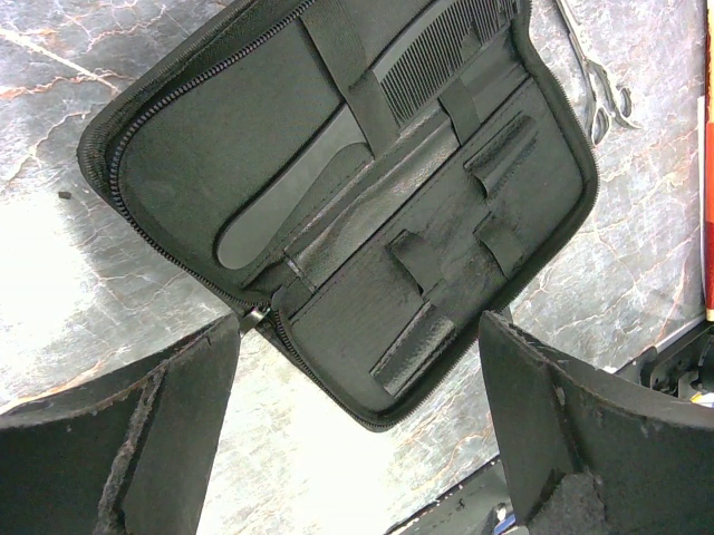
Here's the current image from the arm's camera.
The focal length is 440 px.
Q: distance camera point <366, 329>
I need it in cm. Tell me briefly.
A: 23.7 centimeters.
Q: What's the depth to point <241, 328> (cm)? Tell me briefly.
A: That's 20.9 centimeters.
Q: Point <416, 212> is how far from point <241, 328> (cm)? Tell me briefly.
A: The distance is about 10.9 centimeters.
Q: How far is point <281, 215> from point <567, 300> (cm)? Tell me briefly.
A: Just about 24.7 centimeters.
